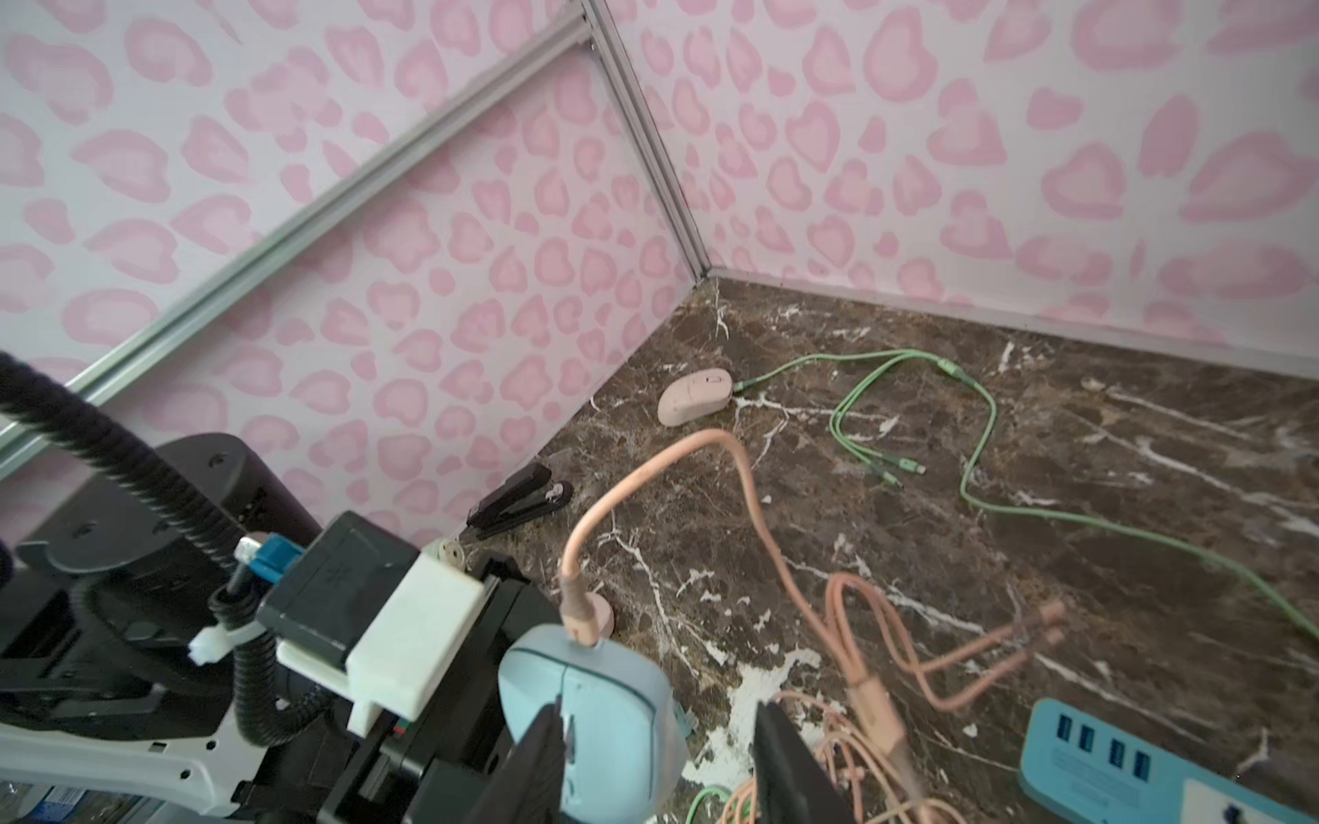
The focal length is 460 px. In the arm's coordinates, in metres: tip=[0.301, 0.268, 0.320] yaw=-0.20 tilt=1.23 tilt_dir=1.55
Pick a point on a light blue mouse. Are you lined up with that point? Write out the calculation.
Light blue mouse: pixel (625, 757)
Where the gripper would land if lowered straight down: (870, 798)
Offset right in the image ≈ -0.033 m
Offset up in the image ≈ -0.007 m, after correcting for the viewing angle (in raw pixels, the point is above the landing spot)
Image right, in the arm's axes = (cos(yaw), sin(yaw)) = (cos(-0.20), sin(-0.20)) = (0.980, -0.199)
Image up, in the arm's axes = (-sin(yaw), cos(yaw)) = (0.199, 0.980)
Move = offset right × image right + offset up × image up = -0.033 × (0.980, -0.199) + (-0.007) × (0.199, 0.980) = (-0.034, 0.000) m
New position = tip + move = (0.301, 0.268) + (-0.034, 0.000) = (0.267, 0.268) m
Distance to move = √((-0.034)² + 0.000²) = 0.034 m
Lined up (within 0.02 m)? 0.034 ≥ 0.02, so no
